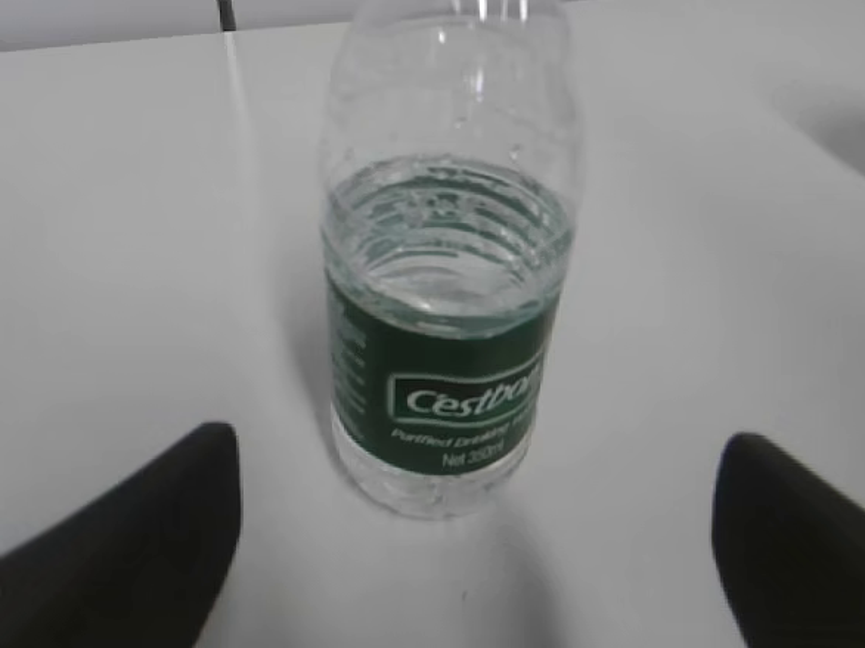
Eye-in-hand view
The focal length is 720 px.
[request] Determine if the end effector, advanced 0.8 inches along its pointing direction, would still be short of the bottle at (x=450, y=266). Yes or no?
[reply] yes
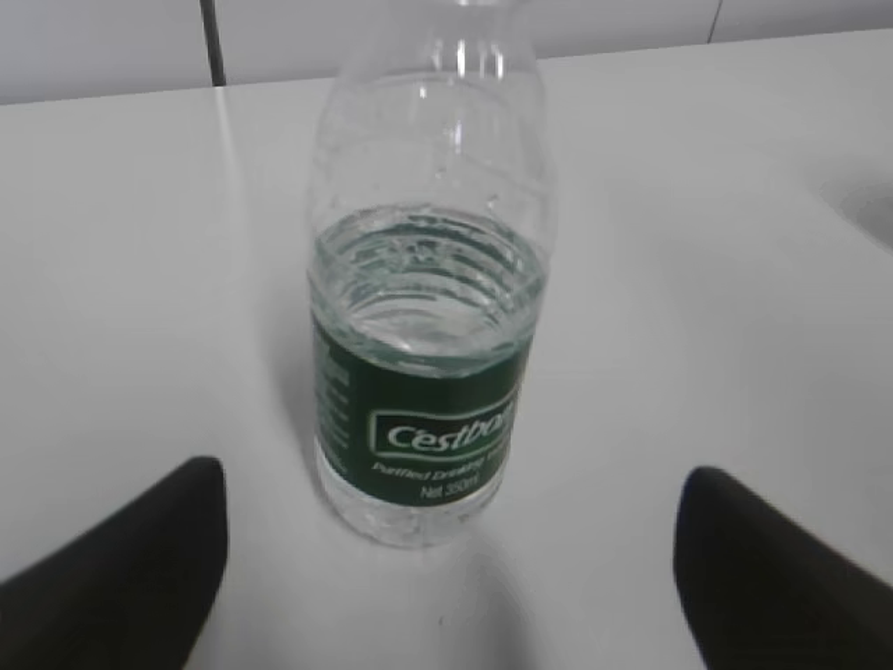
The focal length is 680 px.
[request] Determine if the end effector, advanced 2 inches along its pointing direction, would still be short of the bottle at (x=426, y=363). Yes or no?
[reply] no
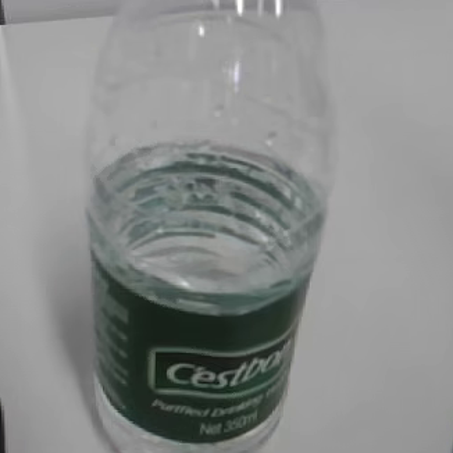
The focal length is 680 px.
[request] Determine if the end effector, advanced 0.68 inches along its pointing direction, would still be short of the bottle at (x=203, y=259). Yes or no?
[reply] yes
